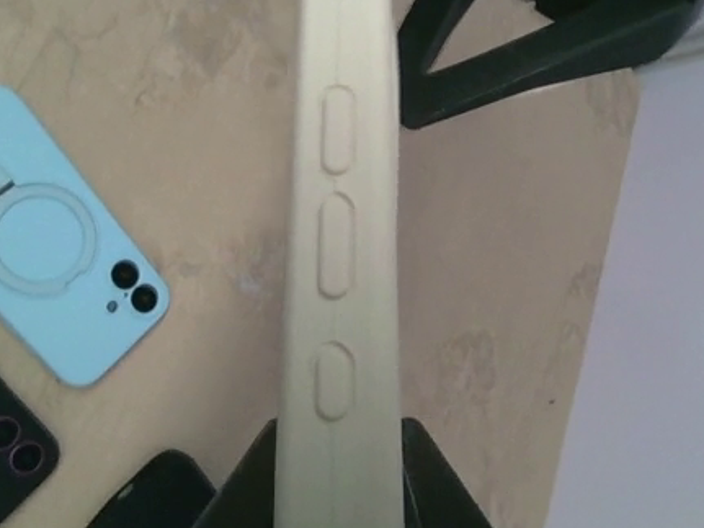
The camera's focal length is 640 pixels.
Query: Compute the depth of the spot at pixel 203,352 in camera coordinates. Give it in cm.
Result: ~39.4 centimeters.
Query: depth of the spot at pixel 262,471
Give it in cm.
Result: ~7.4 centimeters.
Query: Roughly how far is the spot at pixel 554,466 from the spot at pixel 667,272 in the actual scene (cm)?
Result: ~24.3 centimeters.
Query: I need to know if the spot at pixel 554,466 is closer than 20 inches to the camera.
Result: No.
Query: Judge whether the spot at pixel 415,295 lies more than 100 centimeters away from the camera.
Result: No.
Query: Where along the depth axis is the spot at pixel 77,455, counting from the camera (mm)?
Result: ~342 millimeters.
